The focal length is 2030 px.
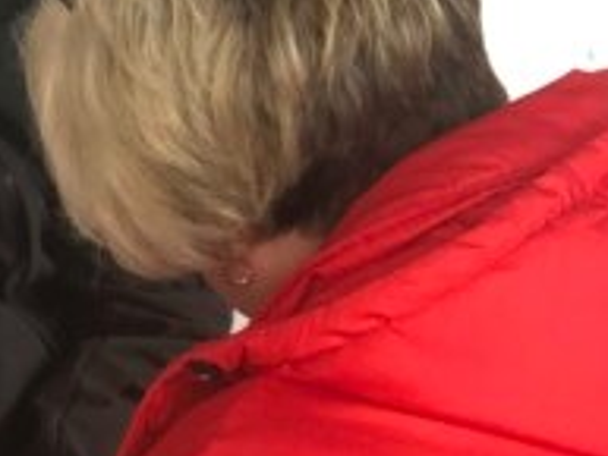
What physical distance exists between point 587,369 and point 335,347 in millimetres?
115

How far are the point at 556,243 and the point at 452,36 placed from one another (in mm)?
196

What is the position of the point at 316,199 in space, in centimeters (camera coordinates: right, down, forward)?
(1, -2, 109)

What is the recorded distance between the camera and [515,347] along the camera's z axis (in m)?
0.93

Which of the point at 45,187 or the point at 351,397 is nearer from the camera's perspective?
the point at 351,397

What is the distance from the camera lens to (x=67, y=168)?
1.13 meters

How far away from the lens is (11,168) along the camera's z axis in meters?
1.78

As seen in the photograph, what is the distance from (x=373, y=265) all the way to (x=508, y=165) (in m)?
0.09

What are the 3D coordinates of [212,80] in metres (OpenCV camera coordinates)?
(-0.05, -0.08, 1.06)

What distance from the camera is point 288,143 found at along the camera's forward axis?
3.51 ft

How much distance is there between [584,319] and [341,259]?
118mm

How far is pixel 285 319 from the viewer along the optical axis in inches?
37.8

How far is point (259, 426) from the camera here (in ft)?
3.10

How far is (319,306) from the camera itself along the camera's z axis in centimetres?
94

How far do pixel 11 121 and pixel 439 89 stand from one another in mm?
761

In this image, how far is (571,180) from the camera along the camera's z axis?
99 cm

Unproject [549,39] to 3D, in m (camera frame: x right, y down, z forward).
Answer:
(0.24, -0.19, 2.03)

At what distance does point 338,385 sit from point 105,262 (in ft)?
2.91

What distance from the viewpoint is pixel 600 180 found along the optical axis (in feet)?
3.28
